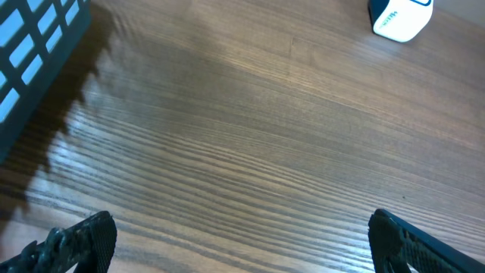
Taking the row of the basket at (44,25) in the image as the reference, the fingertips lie below it.
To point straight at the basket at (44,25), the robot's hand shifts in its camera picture up.
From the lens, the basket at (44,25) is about 19.5 centimeters away.
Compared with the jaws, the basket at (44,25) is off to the left.
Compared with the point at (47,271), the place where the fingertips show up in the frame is higher.
